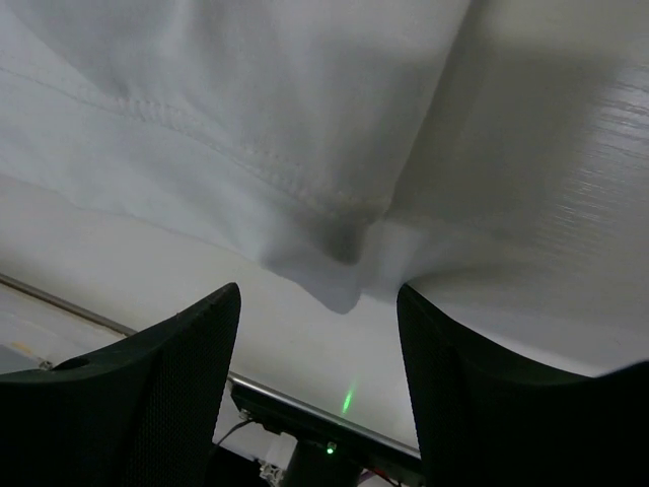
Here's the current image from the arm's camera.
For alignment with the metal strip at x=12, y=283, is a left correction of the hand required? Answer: Yes
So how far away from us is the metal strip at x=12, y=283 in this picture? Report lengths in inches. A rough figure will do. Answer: 15 inches
